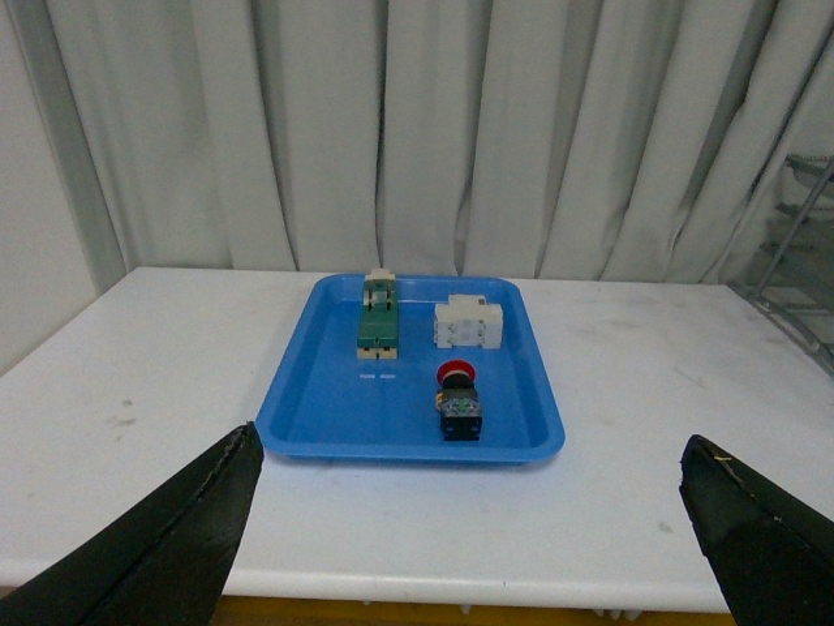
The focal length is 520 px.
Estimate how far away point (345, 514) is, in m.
0.40
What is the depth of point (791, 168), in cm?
64.2
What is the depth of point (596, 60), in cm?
57.7
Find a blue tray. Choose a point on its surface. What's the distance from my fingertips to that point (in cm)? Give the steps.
Where the fingertips would meet: pixel (462, 430), depth: about 10.2 cm
Blue tray: pixel (340, 417), depth: about 49.3 cm
Forward = object depth - fingertip depth = 49.3 - 10.2 = 39.1 cm
Right of the fingertips: about -8.1 cm
Down from the fingertips: about 7.1 cm
Distance = sqrt(forward^2 + right^2 + down^2) = sqrt(39.1^2 + (-8.1)^2 + 7.1^2) = 40.6 cm
